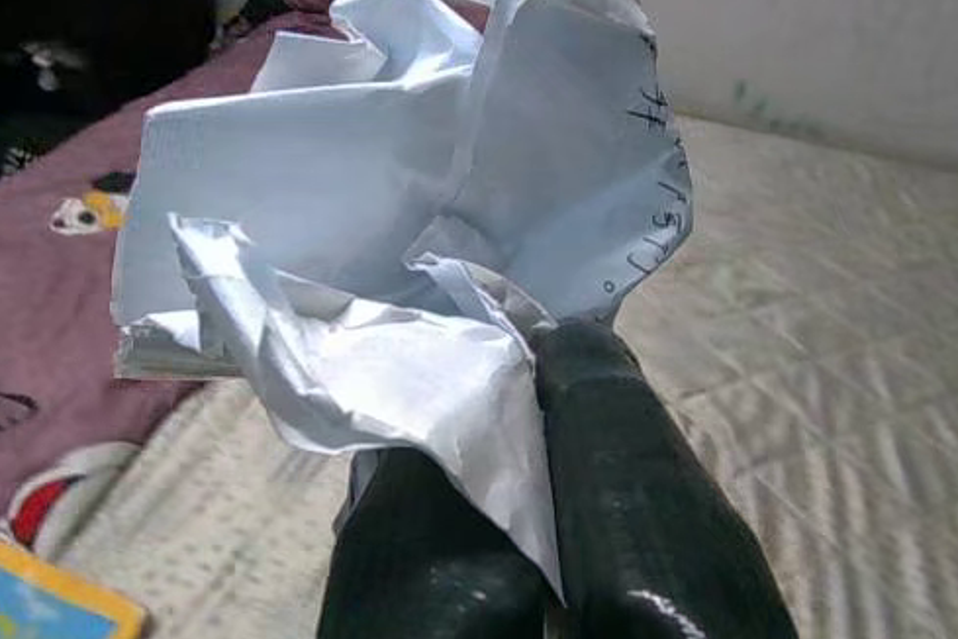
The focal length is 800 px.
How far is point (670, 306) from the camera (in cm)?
86.1
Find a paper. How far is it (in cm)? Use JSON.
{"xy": [351, 236], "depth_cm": 10.2}
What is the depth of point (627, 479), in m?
0.062
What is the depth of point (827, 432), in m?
0.721
